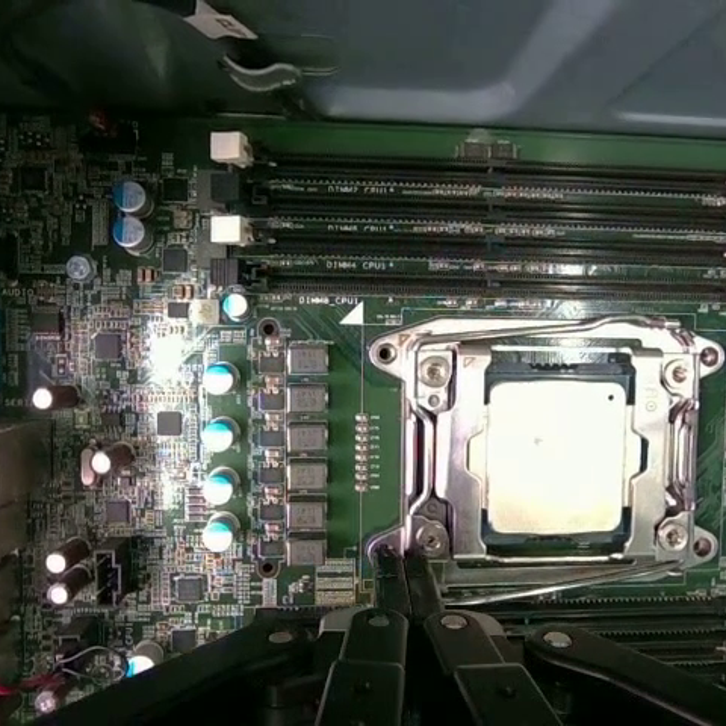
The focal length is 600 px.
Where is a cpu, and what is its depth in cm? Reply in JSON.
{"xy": [557, 452], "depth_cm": 16.6}
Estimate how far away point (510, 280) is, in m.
0.169
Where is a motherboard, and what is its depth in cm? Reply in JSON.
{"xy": [86, 303], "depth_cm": 16.3}
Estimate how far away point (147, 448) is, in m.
0.166
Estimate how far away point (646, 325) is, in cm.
17.2
